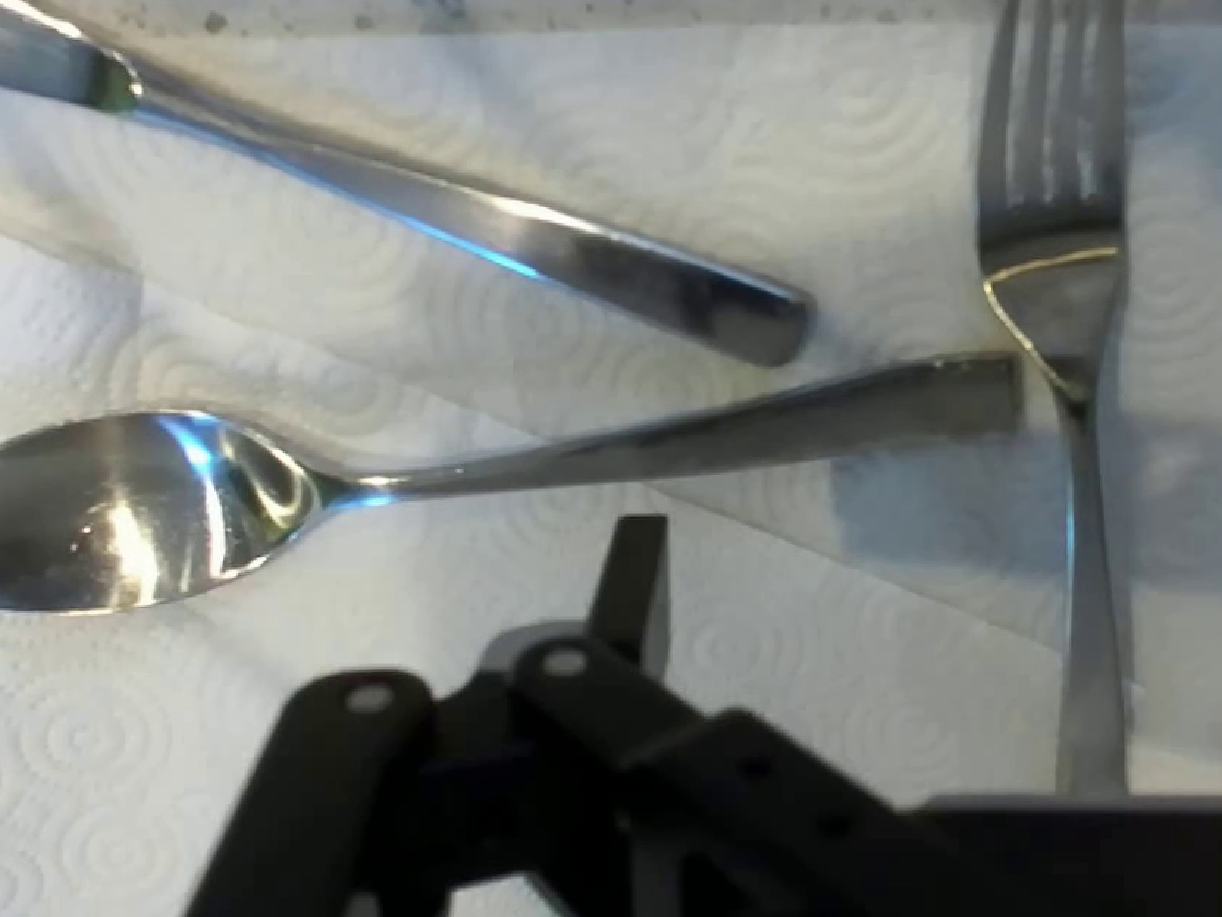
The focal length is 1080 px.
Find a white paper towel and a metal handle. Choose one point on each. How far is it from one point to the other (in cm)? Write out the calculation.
White paper towel: pixel (33, 745), depth ≈ 22.1 cm
Metal handle: pixel (730, 309), depth ≈ 19.6 cm
Difference across the image ≈ 16.7 cm
Depth difference = 22.1 - 19.6 = 2.5 cm
Straight-line distance = √(difference across the image² + depth difference²) = √(16.7² + 2.5²) = 16.9 cm
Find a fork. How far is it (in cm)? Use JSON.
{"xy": [1050, 155], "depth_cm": 18.7}
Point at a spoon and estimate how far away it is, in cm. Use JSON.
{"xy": [110, 515], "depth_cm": 19.4}
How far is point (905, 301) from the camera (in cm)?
19.8
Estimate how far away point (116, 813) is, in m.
0.23
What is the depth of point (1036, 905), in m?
0.07
